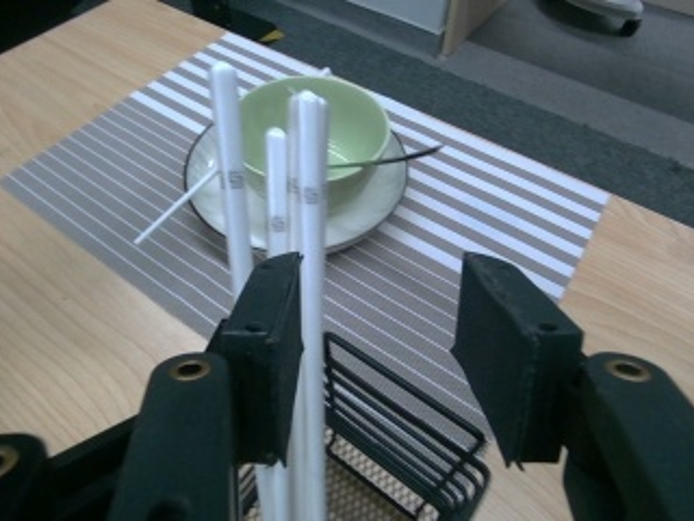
Is the spot at pixel <423, 137> farther from the camera than the white chopsticks located at <302, 218>, or is it the other way around? -> spot at pixel <423, 137>
If you measured from the camera, how much farther would the spot at pixel <393, 37> be than the spot at pixel <306, 422>, in centimetres? Leave out the unit. -> 145.2
The spot at pixel <309, 396> further away than the spot at pixel <547, 209>? Return a boolean. -> false
Estimate how far the spot at pixel <547, 209> lies from the white chopsticks located at <302, 218> in the physical scene. (in centimetres) Leave out the unit. -> 30.5
How far away from the viewer does the spot at pixel <196, 265> sit, in centimetres? Leave out the unit. -> 36.1
Depth to the spot at pixel <415, 294>, please. (in centimetres) Leave out the unit. -> 34.9
